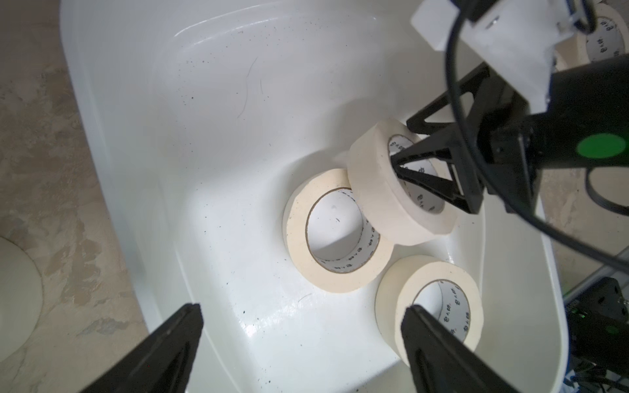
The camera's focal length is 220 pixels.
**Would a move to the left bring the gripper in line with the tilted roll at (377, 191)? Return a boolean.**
False

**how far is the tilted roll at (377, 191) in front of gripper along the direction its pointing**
11.0cm

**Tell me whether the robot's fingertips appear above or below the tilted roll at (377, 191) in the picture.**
Below

